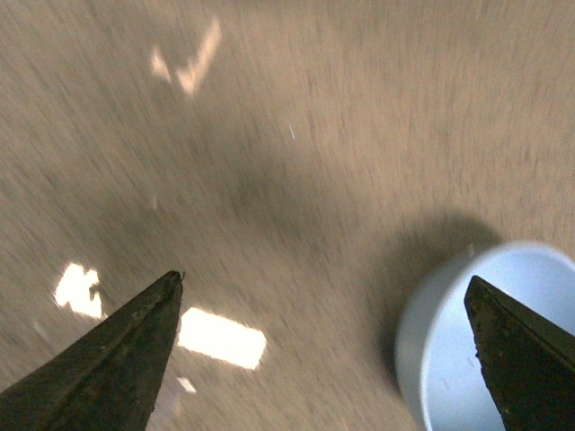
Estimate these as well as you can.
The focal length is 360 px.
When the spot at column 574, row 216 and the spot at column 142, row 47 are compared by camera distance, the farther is the spot at column 574, row 216.
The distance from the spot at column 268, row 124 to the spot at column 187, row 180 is 0.054 m.
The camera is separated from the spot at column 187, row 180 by 0.180 m.
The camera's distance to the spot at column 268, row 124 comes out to 0.196 m.
